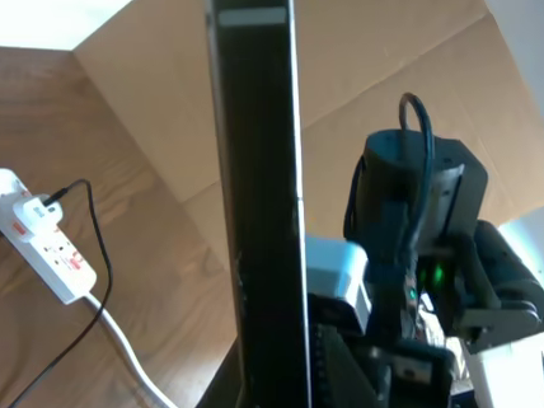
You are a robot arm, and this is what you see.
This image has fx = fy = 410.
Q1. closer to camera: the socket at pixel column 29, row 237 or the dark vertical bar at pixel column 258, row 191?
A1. I'd say the dark vertical bar.

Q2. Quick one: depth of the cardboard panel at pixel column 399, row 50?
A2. I'd estimate 79.6 cm.

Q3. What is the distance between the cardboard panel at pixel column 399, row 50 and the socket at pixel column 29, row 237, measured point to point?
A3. Around 70.4 cm.

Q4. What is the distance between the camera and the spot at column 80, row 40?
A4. 90.8 cm or so.

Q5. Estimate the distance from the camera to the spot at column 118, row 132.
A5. Maybe 93.1 cm.

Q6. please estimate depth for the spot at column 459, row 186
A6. The camera is 22.1 cm from the spot at column 459, row 186.

